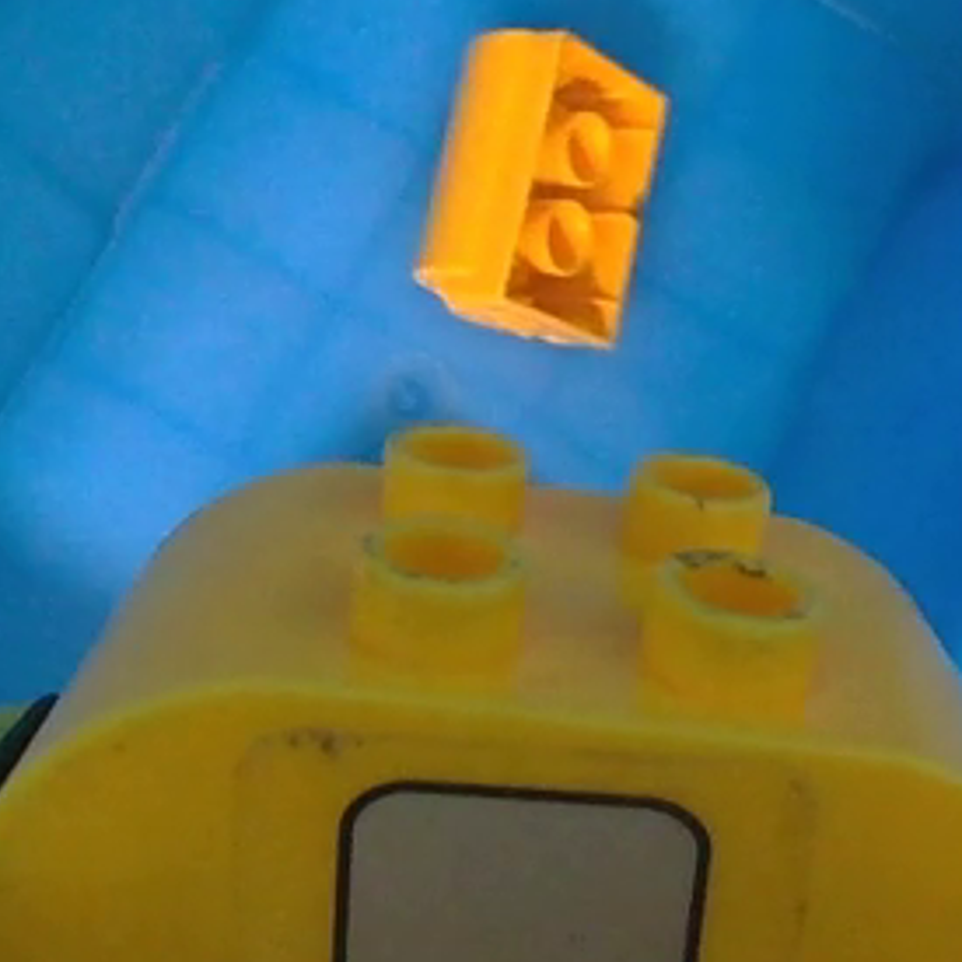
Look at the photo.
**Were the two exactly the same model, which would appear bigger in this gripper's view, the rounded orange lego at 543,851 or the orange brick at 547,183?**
the rounded orange lego

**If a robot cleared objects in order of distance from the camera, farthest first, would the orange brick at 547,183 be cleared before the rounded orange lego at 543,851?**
yes

